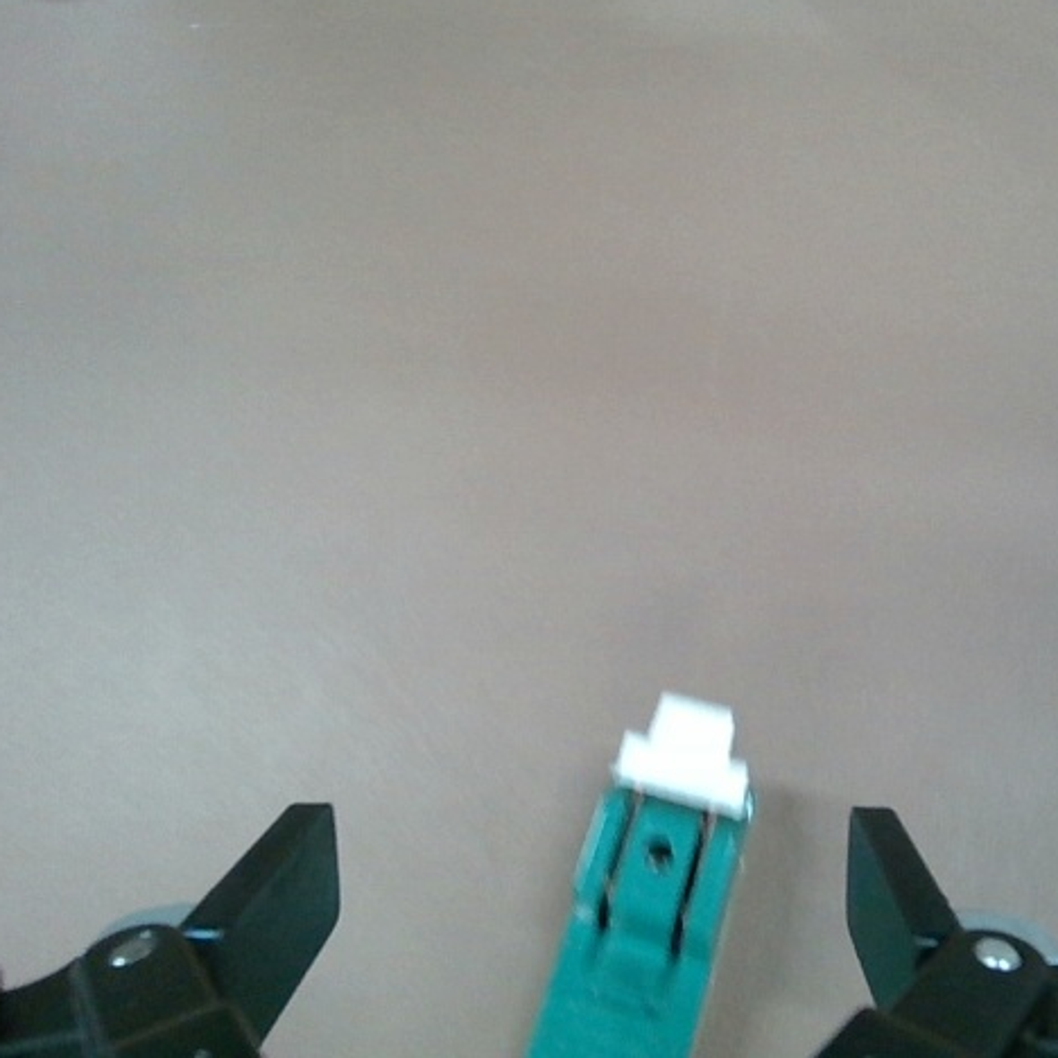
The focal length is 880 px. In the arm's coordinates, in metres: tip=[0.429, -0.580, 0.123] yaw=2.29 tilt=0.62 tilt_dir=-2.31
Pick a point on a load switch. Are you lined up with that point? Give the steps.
Load switch: pixel (658, 912)
Going straight down, the gripper lands at: (637, 911)
Error right in the image ≈ 0.006 m
Error up in the image ≈ 0.000 m
Image right, in the arm's axes = (cos(yaw), sin(yaw)) = (cos(2.29), sin(2.29)) = (-0.659, 0.752)
Image up, in the arm's axes = (-sin(yaw), cos(yaw)) = (-0.752, -0.659)
Move = error right * image right + error up * image up = 0.006 * (-0.659, 0.752) + 0.000 * (-0.752, -0.659) = (-0.004, 0.005) m
Target = tip + move = (0.429, -0.580) + (-0.004, 0.005) = (0.425, -0.575) m
Length of the move = sqrt((-0.004)^2 + 0.005^2) = 0.006 m
Lined up (within 0.02 m)? 0.006 < 0.02, so yes
